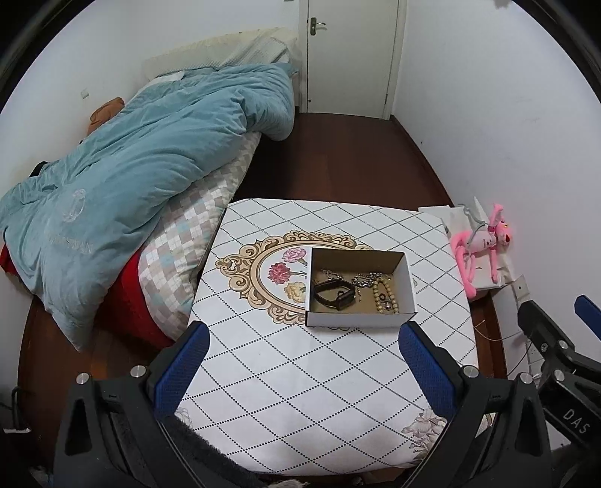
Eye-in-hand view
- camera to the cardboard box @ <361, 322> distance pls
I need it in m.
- Roughly 0.357 meters
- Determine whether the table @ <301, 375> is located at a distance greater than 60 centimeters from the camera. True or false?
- False
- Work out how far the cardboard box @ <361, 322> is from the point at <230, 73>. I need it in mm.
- Roughly 1763 millimeters
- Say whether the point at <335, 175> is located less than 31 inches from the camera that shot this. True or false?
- False
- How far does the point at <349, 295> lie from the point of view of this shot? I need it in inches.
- Roughly 15.1 inches
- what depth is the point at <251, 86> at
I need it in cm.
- Roughly 99.1 centimeters
